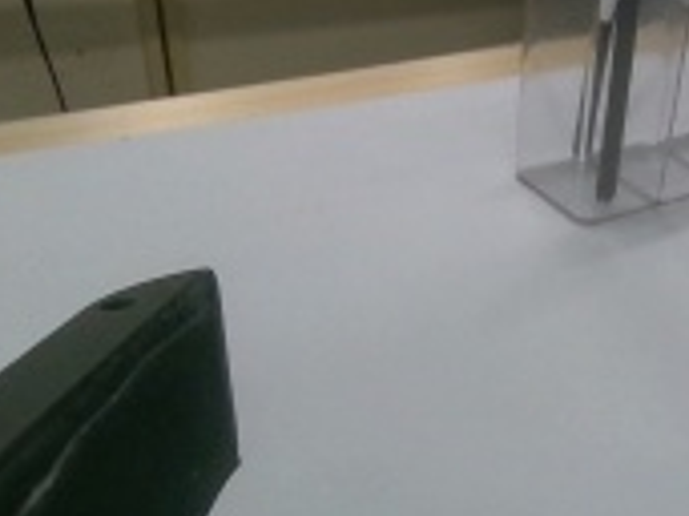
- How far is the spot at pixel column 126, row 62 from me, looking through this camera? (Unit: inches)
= 60.0
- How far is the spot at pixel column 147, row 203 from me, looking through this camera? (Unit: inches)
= 15.5
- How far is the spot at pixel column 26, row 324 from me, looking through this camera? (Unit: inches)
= 12.8
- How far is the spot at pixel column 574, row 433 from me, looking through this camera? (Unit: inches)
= 10.2
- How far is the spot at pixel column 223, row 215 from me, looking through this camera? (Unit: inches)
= 15.1
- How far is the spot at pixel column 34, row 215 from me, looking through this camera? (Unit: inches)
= 15.3
